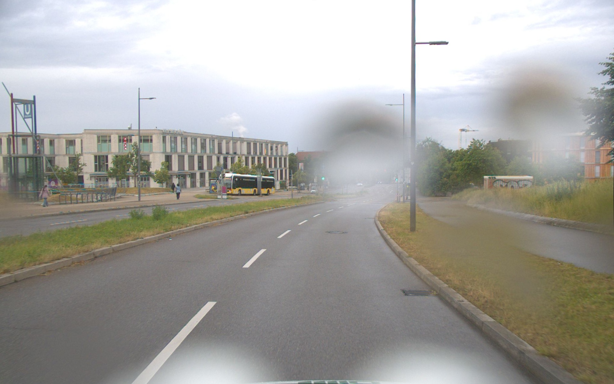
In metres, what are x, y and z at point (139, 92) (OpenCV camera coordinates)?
(-16.42, -8.75, 49.12)

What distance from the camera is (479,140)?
68.7 m

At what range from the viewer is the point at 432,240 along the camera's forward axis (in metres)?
14.2

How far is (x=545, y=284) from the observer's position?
25.2ft

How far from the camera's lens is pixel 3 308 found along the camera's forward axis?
6423mm

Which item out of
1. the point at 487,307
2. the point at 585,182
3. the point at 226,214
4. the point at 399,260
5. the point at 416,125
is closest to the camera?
the point at 487,307

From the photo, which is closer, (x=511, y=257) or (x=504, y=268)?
(x=504, y=268)

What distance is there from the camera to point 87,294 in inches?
292

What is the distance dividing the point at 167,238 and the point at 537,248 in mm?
10129

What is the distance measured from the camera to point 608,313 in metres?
5.86

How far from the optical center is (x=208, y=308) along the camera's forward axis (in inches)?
262

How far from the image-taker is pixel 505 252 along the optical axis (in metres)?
11.1

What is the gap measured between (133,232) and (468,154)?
5934 cm

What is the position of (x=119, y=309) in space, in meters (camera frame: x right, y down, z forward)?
(-2.43, 1.45, 6.51)

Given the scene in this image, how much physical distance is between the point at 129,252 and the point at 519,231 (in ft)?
38.3

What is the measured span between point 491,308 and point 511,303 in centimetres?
38

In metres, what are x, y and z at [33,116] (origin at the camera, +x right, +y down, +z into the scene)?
(-32.24, -7.96, 59.72)

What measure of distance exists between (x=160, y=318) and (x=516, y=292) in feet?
15.7

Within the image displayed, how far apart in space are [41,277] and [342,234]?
36.5ft

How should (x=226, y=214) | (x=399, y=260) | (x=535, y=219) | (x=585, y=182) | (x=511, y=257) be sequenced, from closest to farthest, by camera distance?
(x=511, y=257) → (x=399, y=260) → (x=535, y=219) → (x=585, y=182) → (x=226, y=214)

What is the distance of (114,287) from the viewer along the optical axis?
791 cm

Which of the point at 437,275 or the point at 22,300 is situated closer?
the point at 22,300
